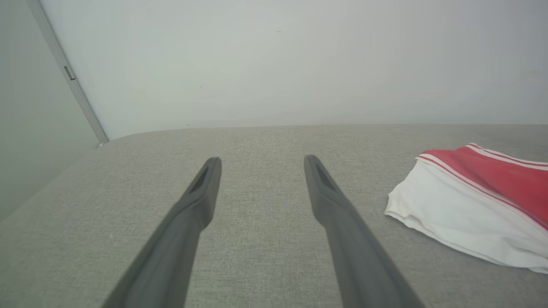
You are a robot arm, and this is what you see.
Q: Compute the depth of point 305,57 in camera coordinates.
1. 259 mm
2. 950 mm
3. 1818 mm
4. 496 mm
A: 4
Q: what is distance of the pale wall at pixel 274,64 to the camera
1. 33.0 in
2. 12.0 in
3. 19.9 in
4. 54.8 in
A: 3
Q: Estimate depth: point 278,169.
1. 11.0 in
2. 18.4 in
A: 1
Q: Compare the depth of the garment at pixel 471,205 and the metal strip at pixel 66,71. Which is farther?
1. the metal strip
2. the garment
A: 1
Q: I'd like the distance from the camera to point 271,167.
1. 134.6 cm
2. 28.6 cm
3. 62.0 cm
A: 2
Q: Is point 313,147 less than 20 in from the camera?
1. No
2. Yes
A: 2
